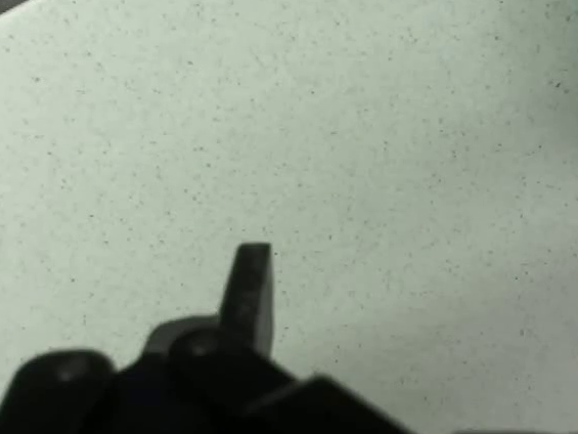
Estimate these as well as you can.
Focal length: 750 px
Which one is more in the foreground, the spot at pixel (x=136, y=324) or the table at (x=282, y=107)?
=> The table at (x=282, y=107)
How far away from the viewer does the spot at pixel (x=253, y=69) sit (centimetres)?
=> 40.9 centimetres
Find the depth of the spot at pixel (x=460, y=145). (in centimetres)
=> 42.5 centimetres
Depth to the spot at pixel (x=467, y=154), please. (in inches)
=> 16.8 inches
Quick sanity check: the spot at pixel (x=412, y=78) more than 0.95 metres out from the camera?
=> No
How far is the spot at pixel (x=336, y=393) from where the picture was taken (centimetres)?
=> 9.8 centimetres
